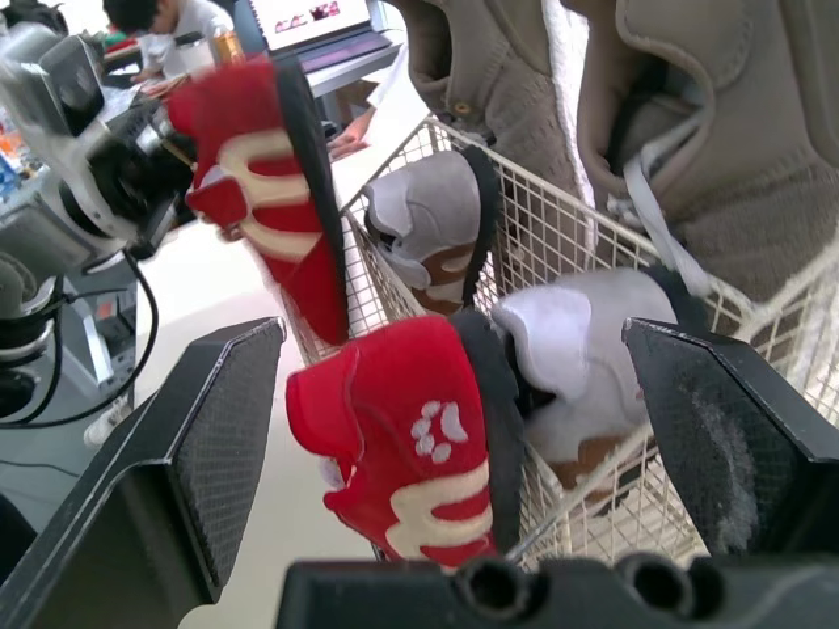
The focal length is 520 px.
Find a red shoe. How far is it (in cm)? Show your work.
Position in the image: (264, 176)
Edges: (211, 219), (333, 194)
Apparent size = √((333 - 211)² + (219 - 194)²) = 125 px
Real size ≈ 5.8 cm
Distance from the camera = focal length · real size / apparent size = 520 · 5.8 / 125 = 24.1 cm
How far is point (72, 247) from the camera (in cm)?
31.6
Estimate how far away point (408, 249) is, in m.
0.27
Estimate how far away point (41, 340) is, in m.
0.36
